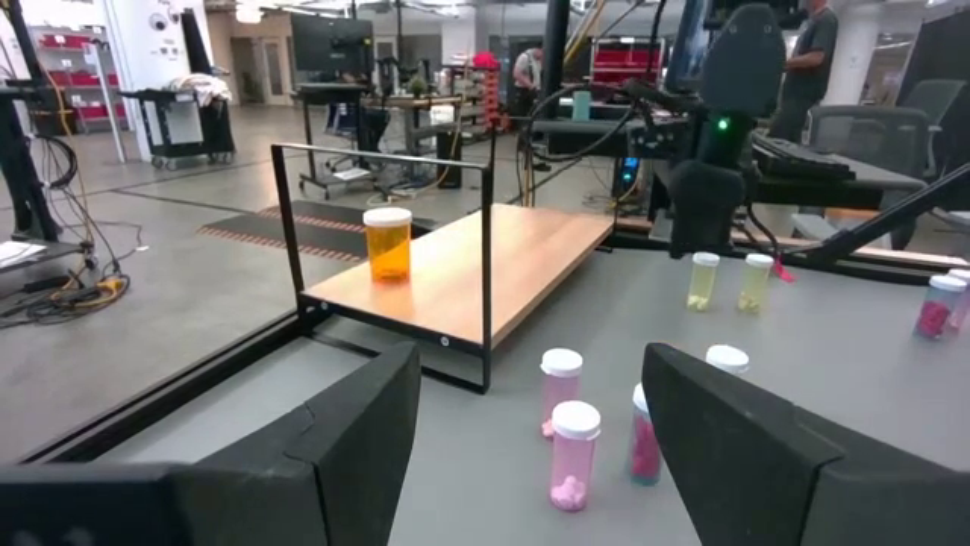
[request] To move the yellowish bottle at [385, 220] onto the spot of the pink bottle at [573, 414] by the shortest path, which way does it go in the image, right or left?
A. right
B. left
[reply] A
[request] Does nudging the pink bottle at [573, 414] toward the left edge of the picture mean closing in on the yellowish bottle at [385, 220] sideways?
A. no
B. yes
[reply] B
[request] If the pink bottle at [573, 414] were picked up and set down right beside the yellowish bottle at [385, 220], would it have moved mostly toward the camera or away from the camera?
A. toward the camera
B. away from the camera
[reply] B
[request] If an ultrasonic sensor beside the lens pinged both, which echo would return last: the pink bottle at [573, 414] or the yellowish bottle at [385, 220]?
A. the yellowish bottle
B. the pink bottle
[reply] A
